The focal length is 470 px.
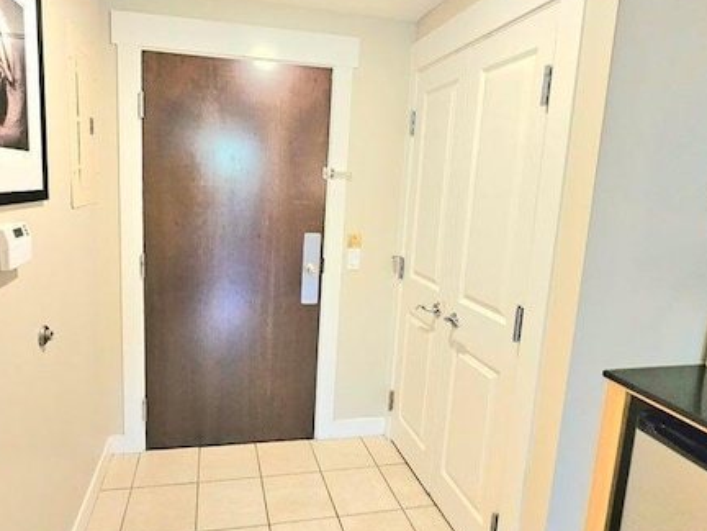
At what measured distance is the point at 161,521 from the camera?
1.92 m

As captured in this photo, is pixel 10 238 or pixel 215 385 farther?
pixel 215 385

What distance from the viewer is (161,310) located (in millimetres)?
2231

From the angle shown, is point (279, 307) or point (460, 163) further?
point (279, 307)

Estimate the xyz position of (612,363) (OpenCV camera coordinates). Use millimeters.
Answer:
(742, 278, 1485)

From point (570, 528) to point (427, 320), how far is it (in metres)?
0.92

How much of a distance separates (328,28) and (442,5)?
53cm

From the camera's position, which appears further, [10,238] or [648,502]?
[648,502]

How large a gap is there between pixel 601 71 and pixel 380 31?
51.2 inches

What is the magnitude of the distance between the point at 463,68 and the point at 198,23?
3.88ft

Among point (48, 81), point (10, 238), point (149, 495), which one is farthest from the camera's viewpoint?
point (149, 495)

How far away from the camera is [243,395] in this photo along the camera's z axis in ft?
8.02

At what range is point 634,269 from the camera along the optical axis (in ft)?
4.71

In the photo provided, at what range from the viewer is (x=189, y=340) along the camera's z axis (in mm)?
2298

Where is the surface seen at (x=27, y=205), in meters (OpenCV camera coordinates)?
(-0.90, -0.16, 1.19)

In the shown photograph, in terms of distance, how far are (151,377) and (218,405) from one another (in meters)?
0.37

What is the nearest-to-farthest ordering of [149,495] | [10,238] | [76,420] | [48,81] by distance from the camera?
[10,238], [48,81], [76,420], [149,495]

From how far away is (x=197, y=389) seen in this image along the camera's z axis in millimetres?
2365

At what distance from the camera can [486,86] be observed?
179 centimetres

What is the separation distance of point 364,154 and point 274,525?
5.68 feet

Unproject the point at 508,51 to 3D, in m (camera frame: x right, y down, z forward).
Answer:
(0.53, -0.75, 1.66)

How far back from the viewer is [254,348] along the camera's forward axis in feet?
7.89

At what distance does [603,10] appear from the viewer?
4.21 feet
